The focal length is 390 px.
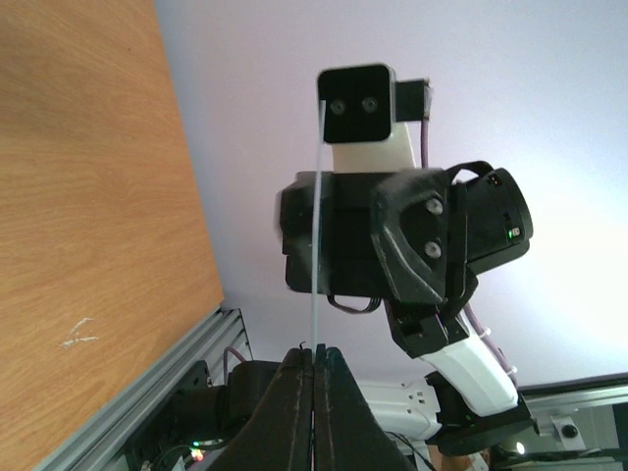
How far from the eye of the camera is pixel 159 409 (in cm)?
44.3

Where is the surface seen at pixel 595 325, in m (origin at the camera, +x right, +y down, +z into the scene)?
(0.530, 0.173, 0.709)

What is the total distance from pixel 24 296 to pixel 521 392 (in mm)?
801

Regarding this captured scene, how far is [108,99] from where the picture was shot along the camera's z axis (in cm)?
48.7

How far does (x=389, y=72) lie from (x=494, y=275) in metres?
0.613

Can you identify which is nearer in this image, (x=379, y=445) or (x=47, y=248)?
(x=379, y=445)

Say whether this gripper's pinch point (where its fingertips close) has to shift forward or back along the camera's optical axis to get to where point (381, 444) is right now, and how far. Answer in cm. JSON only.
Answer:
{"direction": "back", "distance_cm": 4.1}

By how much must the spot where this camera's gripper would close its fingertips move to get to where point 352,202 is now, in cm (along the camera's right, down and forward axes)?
(2.2, -5.0, 11.2)

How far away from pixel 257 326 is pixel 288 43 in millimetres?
553

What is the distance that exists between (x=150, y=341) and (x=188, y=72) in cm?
50.8

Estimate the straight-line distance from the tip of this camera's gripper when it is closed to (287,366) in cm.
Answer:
1.7

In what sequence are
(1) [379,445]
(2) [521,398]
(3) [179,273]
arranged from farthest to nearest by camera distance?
1. (3) [179,273]
2. (2) [521,398]
3. (1) [379,445]

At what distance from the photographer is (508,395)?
1.349ft

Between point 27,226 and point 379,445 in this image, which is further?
point 27,226

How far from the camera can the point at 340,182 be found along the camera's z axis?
8.34 inches

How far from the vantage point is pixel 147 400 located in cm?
44.0

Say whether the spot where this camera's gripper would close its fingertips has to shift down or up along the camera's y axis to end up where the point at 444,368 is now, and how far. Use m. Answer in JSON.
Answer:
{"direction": "down", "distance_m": 0.098}

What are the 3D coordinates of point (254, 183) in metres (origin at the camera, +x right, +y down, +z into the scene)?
(-0.108, -0.093, 0.738)

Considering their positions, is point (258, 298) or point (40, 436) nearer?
point (40, 436)

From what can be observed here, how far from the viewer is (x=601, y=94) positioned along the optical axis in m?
0.649

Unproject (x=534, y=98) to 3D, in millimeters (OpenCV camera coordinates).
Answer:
(391, -235, 666)

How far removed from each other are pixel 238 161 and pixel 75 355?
464mm

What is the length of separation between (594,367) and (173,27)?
102.7 centimetres

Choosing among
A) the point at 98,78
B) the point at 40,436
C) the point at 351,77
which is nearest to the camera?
the point at 351,77

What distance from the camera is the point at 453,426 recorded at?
44.5 centimetres

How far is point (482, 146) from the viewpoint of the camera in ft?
2.263

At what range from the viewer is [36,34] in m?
0.386
